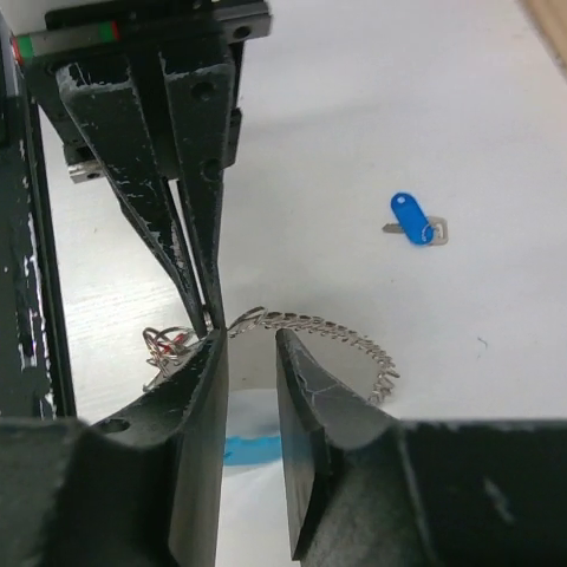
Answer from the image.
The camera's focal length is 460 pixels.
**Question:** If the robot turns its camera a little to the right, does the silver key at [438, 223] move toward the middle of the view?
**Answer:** yes

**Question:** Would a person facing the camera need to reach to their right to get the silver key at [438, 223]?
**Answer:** no

